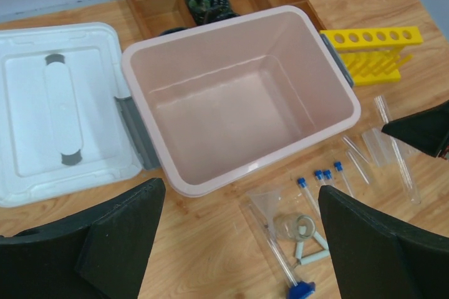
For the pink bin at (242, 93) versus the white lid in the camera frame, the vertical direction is up.
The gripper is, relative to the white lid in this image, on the right.
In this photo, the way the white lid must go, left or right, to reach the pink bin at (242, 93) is right.
